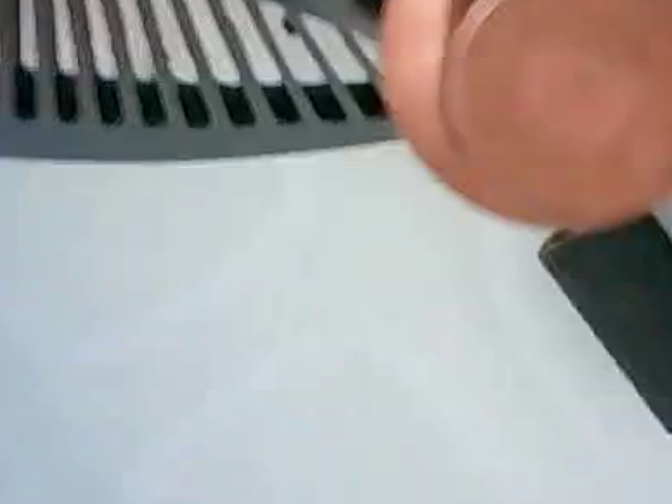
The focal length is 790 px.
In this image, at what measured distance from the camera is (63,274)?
246mm

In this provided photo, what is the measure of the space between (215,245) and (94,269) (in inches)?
1.52

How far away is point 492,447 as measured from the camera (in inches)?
9.53

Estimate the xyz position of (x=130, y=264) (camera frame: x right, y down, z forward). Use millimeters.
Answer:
(-64, 4, 246)

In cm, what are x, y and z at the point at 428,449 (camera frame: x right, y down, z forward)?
(2.8, 6.0, 24.3)

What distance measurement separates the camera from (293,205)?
24.4 cm

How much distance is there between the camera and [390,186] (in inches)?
9.58

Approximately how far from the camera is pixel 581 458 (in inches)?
9.50

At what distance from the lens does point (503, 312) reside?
242 mm

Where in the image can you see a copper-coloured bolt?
[570, 42]

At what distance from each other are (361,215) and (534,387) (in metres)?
0.074

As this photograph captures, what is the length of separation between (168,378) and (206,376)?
1.2 cm

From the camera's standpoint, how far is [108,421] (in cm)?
24.6

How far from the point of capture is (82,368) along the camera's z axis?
24.6 cm

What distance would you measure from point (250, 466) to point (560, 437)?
9.4 centimetres
